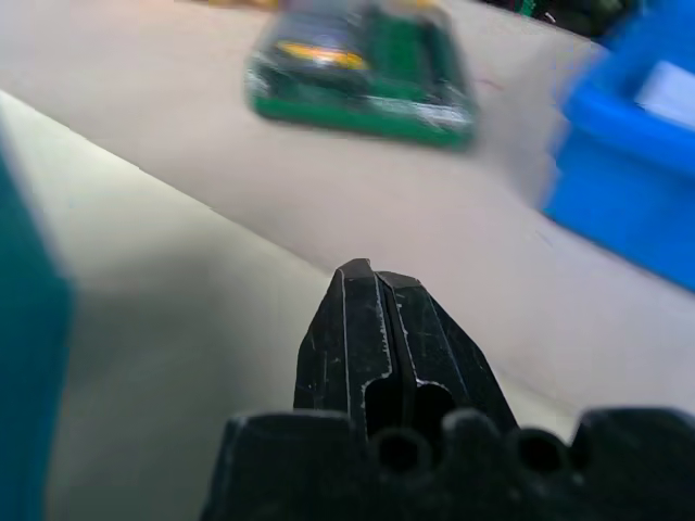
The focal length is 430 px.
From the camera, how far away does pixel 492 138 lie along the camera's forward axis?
0.237 m

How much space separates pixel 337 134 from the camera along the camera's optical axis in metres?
0.218

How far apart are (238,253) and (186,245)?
19 mm

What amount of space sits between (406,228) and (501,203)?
53 mm

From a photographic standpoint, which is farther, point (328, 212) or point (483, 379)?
point (328, 212)

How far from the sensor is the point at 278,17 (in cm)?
27.9

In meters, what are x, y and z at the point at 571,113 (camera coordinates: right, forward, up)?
(0.081, 0.149, 0.052)

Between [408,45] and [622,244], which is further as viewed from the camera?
[408,45]

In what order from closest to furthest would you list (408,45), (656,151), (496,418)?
(496,418)
(656,151)
(408,45)

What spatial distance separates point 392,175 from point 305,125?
0.179 ft

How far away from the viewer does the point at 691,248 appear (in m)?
0.155

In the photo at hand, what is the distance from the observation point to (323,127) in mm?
221

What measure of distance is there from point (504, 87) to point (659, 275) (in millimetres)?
172

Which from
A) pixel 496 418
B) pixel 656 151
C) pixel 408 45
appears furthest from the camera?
pixel 408 45

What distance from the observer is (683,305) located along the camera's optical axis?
17.0 centimetres

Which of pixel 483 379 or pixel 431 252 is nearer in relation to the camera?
pixel 483 379

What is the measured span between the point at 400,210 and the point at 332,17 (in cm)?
17.3

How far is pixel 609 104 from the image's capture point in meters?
0.140

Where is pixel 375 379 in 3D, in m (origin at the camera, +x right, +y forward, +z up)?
(0.005, 0.061, -0.017)

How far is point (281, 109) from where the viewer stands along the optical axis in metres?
0.215

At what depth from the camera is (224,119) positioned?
0.218 meters

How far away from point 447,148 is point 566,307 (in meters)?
0.103

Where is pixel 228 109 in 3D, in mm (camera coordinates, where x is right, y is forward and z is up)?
(-60, 225, 80)
